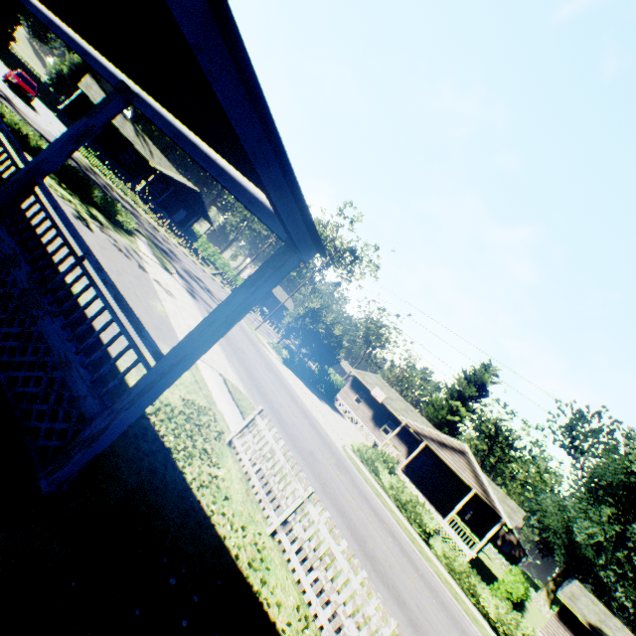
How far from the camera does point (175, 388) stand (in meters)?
8.48

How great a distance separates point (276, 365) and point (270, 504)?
1894cm

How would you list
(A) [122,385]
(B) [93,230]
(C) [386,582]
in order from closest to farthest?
1. (A) [122,385]
2. (C) [386,582]
3. (B) [93,230]

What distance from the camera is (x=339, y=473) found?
15.3m

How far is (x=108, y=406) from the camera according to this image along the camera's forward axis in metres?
4.11

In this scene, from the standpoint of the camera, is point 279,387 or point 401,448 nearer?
point 279,387

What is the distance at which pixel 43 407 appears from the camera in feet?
13.6

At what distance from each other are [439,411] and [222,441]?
42.1 m

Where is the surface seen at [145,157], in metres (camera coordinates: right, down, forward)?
(-23.43, -21.81, 43.22)

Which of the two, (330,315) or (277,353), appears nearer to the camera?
(277,353)

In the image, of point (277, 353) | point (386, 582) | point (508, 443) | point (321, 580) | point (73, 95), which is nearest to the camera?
point (321, 580)

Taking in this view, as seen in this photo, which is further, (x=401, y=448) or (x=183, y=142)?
(x=401, y=448)

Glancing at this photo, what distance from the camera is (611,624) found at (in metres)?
27.5

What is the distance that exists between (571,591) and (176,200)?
65516mm

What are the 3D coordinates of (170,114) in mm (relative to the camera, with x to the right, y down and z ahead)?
(-2534, -3490, 5461)

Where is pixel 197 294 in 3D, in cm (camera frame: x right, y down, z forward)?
(-826, -160, 2175)

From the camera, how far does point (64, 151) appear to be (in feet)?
18.9

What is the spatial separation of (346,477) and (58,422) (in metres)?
14.3

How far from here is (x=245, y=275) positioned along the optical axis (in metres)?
69.6

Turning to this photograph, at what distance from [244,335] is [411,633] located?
19457 mm

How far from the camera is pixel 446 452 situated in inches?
1078

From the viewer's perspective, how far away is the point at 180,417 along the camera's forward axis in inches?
290

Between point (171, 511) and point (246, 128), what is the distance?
5550mm
